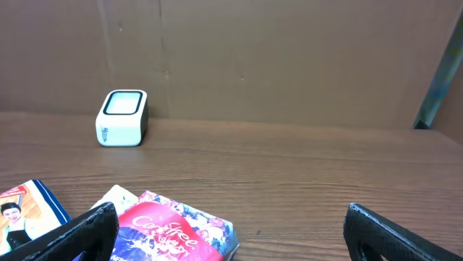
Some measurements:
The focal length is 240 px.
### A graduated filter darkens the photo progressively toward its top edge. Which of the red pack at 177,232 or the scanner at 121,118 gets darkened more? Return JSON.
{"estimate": "the scanner"}

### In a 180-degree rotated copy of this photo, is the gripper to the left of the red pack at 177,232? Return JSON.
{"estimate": "yes"}

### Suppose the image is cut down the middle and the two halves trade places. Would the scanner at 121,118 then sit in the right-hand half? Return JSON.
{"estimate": "yes"}

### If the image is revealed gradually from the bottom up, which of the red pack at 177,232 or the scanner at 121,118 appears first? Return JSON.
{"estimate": "the red pack"}

